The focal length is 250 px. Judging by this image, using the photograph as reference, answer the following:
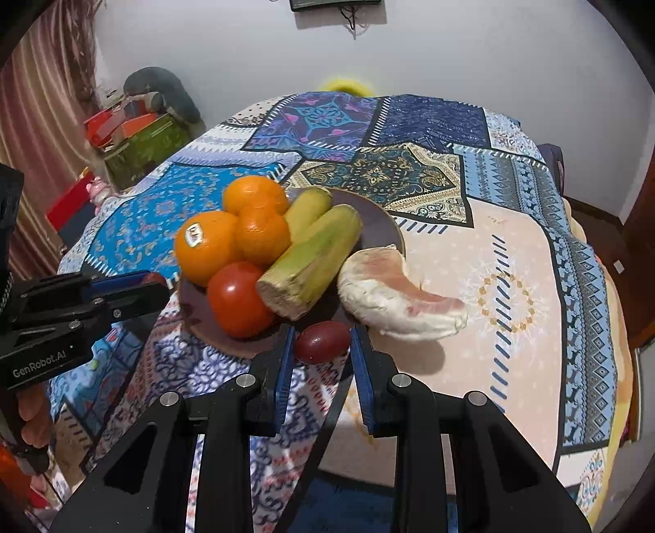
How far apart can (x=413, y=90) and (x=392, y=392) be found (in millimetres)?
1280

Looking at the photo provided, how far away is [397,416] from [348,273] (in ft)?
0.319

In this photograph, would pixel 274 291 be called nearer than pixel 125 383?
Yes

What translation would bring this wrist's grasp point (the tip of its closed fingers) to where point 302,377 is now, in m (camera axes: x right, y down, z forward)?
(-0.012, 0.031, 0.022)

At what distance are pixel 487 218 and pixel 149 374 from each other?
13.34 inches

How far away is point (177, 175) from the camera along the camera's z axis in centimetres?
37.8

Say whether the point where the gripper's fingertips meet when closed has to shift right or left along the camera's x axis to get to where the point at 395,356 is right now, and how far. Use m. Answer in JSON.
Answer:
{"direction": "right", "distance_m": 0.048}

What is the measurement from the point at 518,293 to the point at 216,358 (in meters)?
0.242

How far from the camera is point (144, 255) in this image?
0.824ft

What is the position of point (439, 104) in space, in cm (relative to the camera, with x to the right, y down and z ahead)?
(23.3, -32.4, 37.2)

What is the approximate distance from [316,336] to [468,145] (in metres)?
0.387

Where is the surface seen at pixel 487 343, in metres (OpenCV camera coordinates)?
(0.117, 0.050, 0.143)

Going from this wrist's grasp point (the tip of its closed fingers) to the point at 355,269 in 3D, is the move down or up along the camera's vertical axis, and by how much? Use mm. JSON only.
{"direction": "up", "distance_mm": 38}

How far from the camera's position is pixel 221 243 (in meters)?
0.173

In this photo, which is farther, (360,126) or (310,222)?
(360,126)

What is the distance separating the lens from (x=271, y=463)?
11.6 centimetres

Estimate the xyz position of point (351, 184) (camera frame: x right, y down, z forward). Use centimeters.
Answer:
(4.1, -11.0, 30.7)

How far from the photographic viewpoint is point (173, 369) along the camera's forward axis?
16.4cm

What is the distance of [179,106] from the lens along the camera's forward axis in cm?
107.0

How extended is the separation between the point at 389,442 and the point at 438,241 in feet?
0.541

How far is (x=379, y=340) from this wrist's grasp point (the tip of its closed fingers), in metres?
0.050

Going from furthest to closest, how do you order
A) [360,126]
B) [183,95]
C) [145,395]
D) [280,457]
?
[183,95] > [360,126] > [145,395] > [280,457]

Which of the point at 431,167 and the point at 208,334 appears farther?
the point at 431,167

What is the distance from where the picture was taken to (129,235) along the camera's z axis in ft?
0.861

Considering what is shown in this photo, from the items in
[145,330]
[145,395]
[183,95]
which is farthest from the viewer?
[183,95]

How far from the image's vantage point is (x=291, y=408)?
13.9 cm

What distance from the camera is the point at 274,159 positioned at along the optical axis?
359mm
